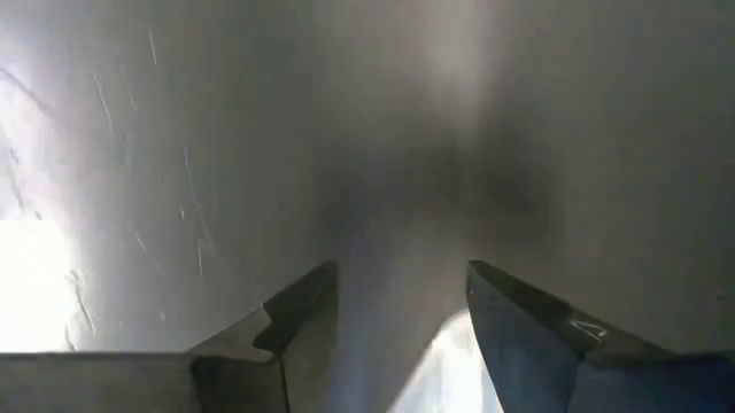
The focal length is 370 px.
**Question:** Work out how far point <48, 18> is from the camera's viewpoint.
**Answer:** 152 millimeters

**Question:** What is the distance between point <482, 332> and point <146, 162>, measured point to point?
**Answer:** 153 millimeters

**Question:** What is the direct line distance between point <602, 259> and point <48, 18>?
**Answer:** 248 millimeters

